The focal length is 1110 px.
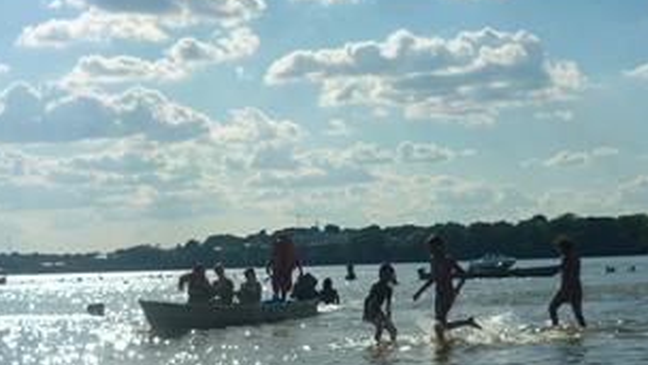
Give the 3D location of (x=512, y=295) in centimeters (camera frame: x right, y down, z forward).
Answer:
(830, 499, 4884)

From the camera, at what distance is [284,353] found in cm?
1980

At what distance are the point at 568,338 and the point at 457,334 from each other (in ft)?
8.51

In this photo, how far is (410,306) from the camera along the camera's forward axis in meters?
39.0

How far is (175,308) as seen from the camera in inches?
1068

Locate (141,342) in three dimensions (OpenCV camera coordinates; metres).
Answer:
(-4.32, 3.79, 25.99)

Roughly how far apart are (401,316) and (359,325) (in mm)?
4440

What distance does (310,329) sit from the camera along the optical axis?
26.6 meters

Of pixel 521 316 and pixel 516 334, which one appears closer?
pixel 516 334

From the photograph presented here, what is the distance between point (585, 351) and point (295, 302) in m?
14.4

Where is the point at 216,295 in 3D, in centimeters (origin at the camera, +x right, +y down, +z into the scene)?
(-278, 292, 2848)

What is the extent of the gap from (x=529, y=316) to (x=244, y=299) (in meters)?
7.65

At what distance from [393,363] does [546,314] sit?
48.7ft

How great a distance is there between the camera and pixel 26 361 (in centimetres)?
2125

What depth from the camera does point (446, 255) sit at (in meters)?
19.6

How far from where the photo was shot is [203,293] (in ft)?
92.5

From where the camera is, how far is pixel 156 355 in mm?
21360

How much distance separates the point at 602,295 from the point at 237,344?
2366 cm

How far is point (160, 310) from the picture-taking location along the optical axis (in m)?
27.1
